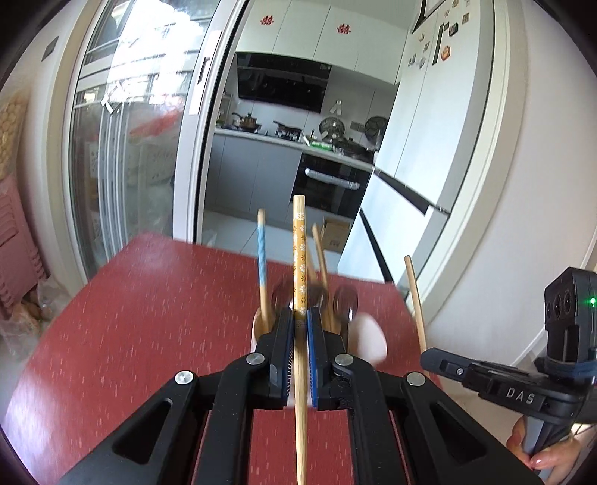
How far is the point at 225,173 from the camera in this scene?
1.870m

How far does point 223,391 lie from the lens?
0.060 metres

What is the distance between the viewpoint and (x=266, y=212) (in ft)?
6.652

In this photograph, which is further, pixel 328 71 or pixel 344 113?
pixel 344 113

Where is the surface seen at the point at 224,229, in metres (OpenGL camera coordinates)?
(-0.640, 0.215, -1.842)

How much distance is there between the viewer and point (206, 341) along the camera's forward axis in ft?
1.104

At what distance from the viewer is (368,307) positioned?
0.523 metres

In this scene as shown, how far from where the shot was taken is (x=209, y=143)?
492 millimetres

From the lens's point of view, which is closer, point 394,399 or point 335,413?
point 394,399

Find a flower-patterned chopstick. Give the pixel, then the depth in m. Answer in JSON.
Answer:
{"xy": [299, 246], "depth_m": 0.138}

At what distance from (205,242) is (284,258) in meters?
0.920

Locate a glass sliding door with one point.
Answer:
[123, 149]

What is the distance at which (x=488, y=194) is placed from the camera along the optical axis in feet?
1.211

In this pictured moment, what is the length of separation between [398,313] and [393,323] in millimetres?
47

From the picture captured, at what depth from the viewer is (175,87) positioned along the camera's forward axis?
0.383 metres

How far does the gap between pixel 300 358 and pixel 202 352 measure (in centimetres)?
27.4

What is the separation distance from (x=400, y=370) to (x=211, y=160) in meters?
2.045

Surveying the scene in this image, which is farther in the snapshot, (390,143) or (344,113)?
(344,113)

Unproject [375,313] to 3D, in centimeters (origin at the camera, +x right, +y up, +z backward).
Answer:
(17.6, -13.7, -51.3)

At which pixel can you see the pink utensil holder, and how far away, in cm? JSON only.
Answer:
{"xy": [368, 341], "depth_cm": 27.7}
